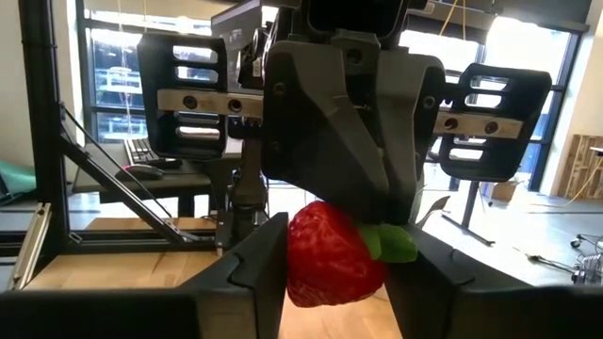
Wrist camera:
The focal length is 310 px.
Input: Nearer to camera: the strawberry located at (x=330, y=254), or the surface at (x=147, y=250)?
Output: the strawberry located at (x=330, y=254)
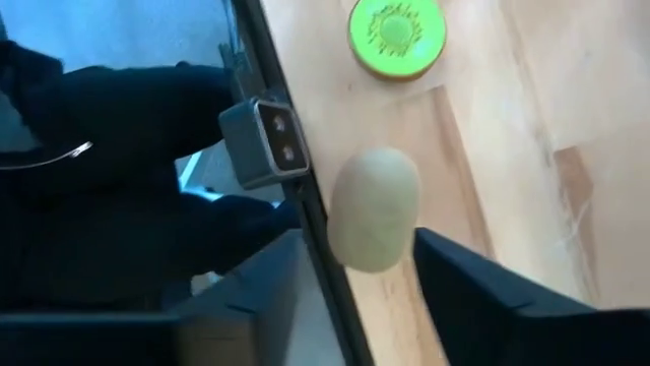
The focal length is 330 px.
Input: Nearer to camera: the surface at (x=419, y=244), or the surface at (x=594, y=275)?
Output: the surface at (x=419, y=244)
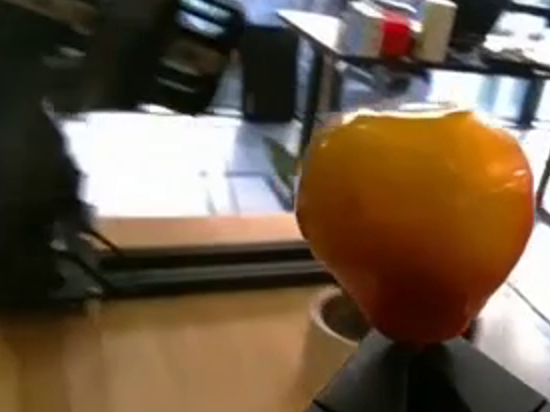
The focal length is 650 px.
Input: Nearer to camera: the orange fruit located at (x=419, y=217), or the surface at (x=495, y=97)?
Output: the orange fruit located at (x=419, y=217)
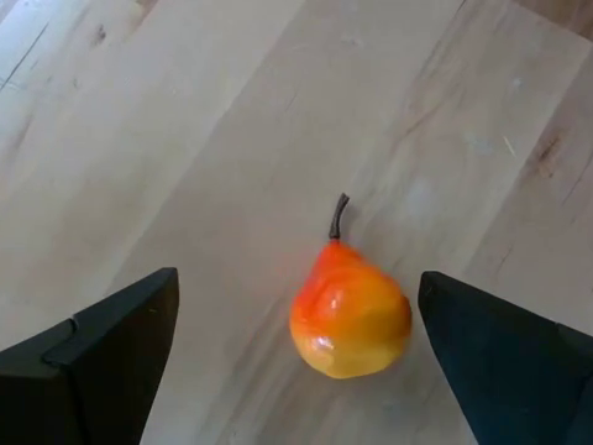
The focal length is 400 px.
Input: Nearer to camera: the orange pear located at (x=350, y=313), or the surface at (x=78, y=393)?
Output: the surface at (x=78, y=393)
